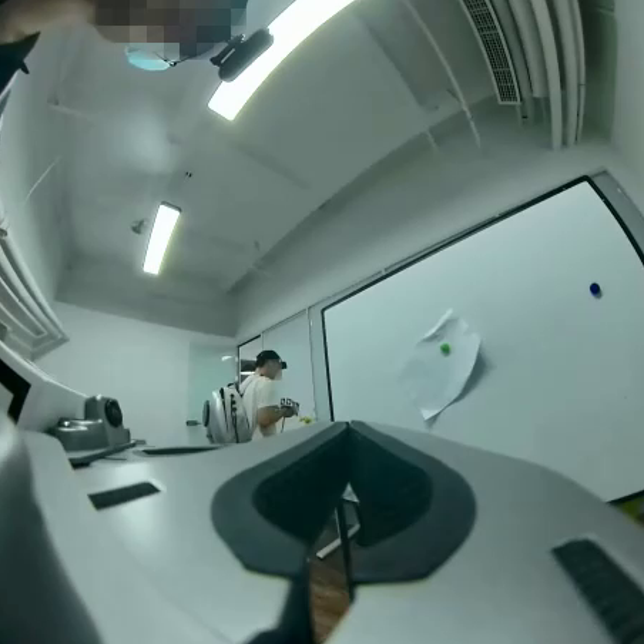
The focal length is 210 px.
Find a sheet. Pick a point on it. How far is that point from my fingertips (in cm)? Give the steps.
Where the fingertips would meet: at (336, 415), depth ≈ 10.7 cm
Sheet: at (450, 366), depth ≈ 62.0 cm
Ahead = object depth - fingertip depth = 62.0 - 10.7 = 51.3 cm
Right of the fingertips ≈ 31.9 cm
Down from the fingertips ≈ 11.0 cm
Straight-line distance = √(ahead² + right² + down²) = √(51.3² + 31.9² + 11.0²) = 61.4 cm
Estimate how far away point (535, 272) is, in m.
0.500
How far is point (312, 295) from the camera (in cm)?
258.9
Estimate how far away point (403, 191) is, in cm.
200.9
